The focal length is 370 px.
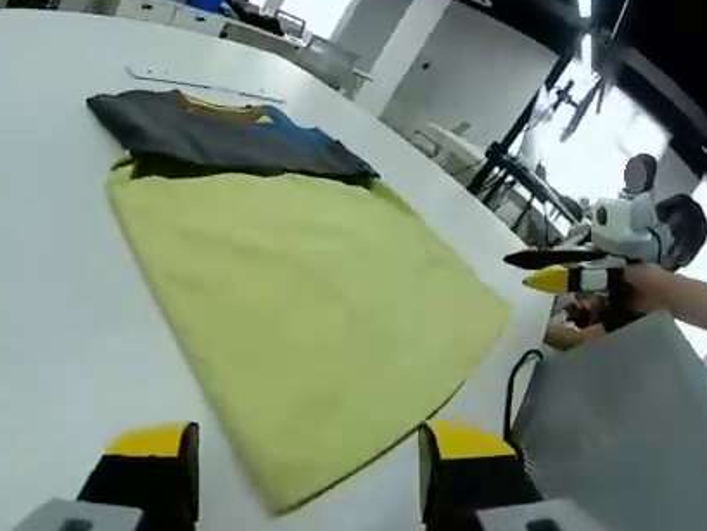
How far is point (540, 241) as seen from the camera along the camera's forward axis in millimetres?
1994

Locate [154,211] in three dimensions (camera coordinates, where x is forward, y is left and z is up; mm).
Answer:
(209, 128, 36)

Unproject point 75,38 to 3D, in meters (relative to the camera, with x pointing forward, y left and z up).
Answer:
(0.400, 0.464, 0.405)

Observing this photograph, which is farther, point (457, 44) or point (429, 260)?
point (457, 44)

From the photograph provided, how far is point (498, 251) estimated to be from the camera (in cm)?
60.2

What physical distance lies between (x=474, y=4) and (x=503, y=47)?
2.774 ft

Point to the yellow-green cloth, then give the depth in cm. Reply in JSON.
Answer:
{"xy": [296, 291], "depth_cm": 23.0}

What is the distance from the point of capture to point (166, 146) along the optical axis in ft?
0.821

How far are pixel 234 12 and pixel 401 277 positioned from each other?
2742 millimetres

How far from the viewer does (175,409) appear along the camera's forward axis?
130 mm

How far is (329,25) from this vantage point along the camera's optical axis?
4.738 metres

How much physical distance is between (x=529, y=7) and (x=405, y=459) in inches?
206.54

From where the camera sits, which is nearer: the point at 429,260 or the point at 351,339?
the point at 351,339

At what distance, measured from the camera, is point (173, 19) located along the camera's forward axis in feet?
5.713

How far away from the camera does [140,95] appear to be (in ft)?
1.049

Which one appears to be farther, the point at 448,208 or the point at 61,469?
the point at 448,208

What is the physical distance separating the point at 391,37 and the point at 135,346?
4616mm

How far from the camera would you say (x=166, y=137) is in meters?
0.261
